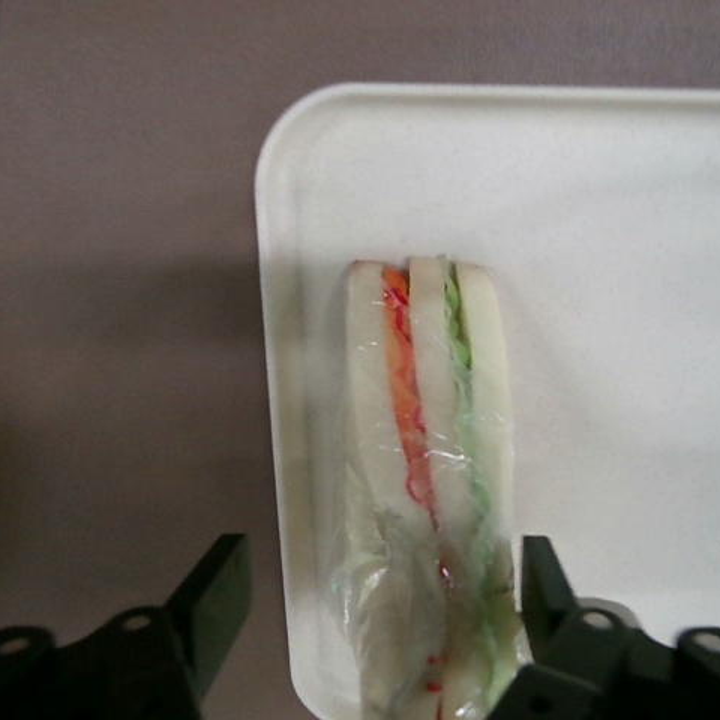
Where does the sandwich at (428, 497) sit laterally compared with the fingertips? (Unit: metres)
right by 0.011 m
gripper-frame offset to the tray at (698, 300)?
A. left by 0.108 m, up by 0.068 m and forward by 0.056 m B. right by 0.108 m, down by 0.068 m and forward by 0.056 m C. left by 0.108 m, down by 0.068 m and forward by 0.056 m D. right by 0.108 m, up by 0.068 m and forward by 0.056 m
D. right by 0.108 m, up by 0.068 m and forward by 0.056 m
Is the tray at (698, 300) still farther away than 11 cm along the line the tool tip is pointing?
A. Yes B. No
B. No
